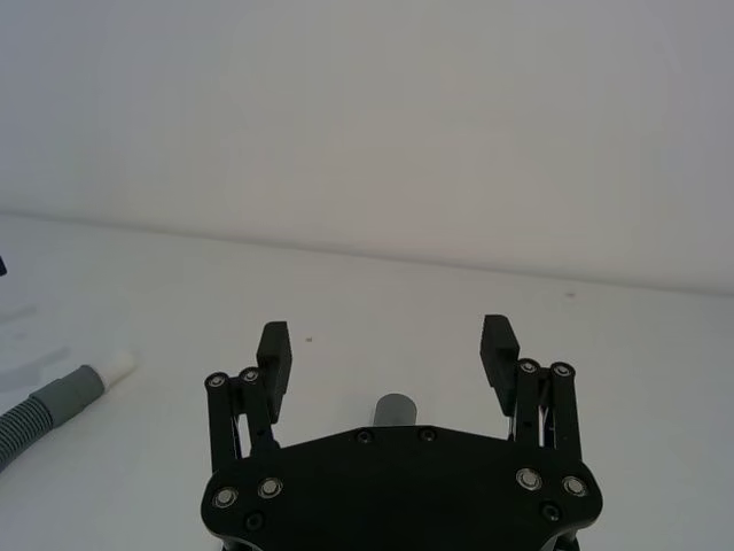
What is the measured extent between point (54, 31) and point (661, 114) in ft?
1.81

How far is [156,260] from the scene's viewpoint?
46.6cm

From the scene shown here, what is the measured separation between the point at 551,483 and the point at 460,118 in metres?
0.35

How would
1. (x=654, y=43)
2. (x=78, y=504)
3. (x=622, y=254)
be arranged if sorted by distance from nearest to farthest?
(x=78, y=504) < (x=654, y=43) < (x=622, y=254)

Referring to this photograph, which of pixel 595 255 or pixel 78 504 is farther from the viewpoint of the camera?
pixel 595 255

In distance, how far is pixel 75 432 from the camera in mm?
290

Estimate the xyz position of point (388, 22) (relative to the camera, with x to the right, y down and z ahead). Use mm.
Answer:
(16, -208, 368)

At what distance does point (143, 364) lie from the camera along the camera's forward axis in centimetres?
34.3

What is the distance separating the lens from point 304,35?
0.39m

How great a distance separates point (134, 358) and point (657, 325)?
44.8 centimetres

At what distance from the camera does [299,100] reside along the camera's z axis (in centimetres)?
41.8

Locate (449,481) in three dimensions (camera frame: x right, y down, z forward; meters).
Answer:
(0.018, 0.048, 0.103)

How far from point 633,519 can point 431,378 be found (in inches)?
5.85

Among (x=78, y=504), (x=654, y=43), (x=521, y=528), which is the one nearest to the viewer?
(x=521, y=528)

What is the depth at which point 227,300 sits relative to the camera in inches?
16.32

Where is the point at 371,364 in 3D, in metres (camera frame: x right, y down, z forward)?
(0.001, 0.069, 0.352)

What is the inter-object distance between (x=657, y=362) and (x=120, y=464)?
0.40m

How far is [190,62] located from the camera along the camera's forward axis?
0.42 metres

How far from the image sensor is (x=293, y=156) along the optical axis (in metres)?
0.45

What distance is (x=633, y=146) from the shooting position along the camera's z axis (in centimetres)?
38.6

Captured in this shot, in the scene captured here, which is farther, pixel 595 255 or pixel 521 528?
pixel 595 255

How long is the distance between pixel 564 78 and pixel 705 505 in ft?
1.04
